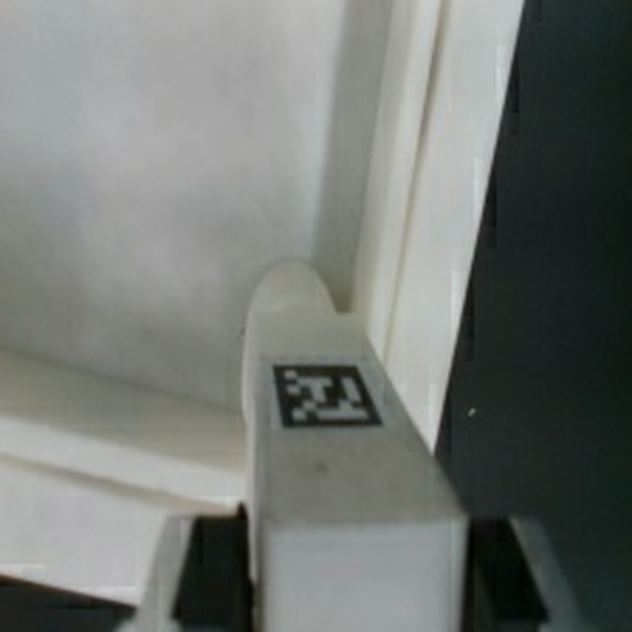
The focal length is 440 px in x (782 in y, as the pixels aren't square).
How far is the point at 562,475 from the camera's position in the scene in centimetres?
18.9

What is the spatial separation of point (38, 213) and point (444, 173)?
0.125 m

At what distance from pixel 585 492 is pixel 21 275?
0.221 meters

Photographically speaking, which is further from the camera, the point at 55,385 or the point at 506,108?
the point at 506,108

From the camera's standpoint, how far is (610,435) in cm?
19.0

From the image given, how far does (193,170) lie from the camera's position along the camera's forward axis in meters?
0.145

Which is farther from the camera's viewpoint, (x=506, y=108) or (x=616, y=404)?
(x=616, y=404)

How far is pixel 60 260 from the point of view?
143mm

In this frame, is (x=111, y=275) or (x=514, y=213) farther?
(x=514, y=213)

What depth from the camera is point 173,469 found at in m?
0.133

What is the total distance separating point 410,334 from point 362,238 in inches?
1.13

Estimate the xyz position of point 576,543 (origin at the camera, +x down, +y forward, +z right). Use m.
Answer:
(0.057, 0.196, 0.113)

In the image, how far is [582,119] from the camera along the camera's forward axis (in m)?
0.164

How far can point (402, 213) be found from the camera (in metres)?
0.129

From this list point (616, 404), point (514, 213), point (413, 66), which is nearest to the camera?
point (413, 66)

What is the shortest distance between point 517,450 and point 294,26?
0.129 metres

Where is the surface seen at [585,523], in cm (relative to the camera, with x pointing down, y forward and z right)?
(5.2, 19.5, 11.6)

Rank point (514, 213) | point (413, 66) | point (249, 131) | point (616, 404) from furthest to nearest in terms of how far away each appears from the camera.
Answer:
point (616, 404), point (514, 213), point (249, 131), point (413, 66)

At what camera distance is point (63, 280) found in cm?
14.4

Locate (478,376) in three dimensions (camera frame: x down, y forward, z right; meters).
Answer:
(0.015, 0.175, 0.062)

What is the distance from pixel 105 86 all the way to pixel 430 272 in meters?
0.104

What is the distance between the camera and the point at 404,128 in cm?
12.6

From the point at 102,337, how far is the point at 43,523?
0.120ft
